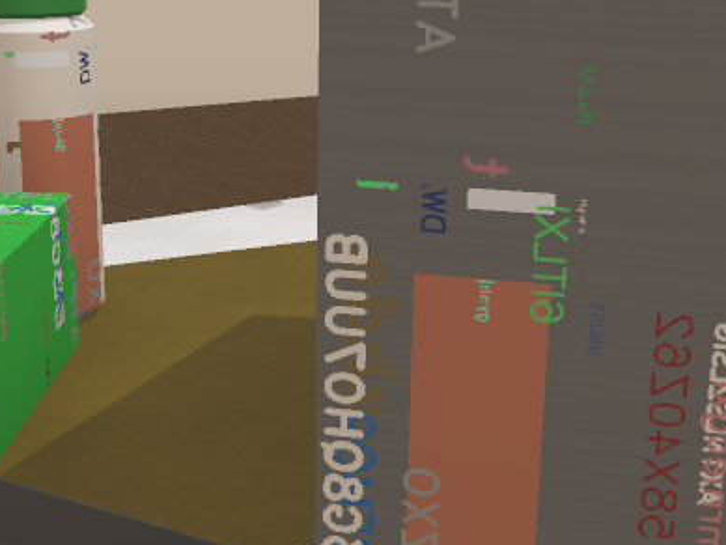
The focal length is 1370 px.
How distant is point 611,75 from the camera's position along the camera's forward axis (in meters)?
0.254

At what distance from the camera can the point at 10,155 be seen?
56.6cm

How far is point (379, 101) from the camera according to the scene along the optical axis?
266 millimetres

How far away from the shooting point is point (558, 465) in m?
0.276

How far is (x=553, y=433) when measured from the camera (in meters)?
0.275

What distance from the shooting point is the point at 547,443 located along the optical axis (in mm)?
275

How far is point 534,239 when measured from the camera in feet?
0.871

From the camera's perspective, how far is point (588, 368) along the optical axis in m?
0.270
